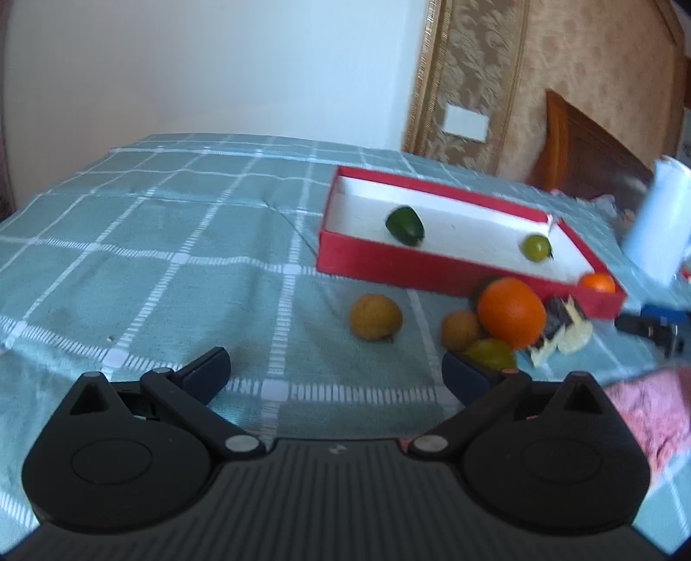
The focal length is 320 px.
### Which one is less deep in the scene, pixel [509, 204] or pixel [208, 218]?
Looks like pixel [208, 218].

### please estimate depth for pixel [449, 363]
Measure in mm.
It's roughly 128 millimeters from the lens.

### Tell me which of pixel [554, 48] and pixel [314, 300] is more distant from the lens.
Pixel [554, 48] is more distant.

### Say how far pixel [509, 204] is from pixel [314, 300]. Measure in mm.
Straight line: 315 millimeters.

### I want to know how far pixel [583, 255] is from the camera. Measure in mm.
Roughly 312 millimeters from the viewpoint.

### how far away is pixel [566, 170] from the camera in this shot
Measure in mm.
Depth: 993 millimeters.

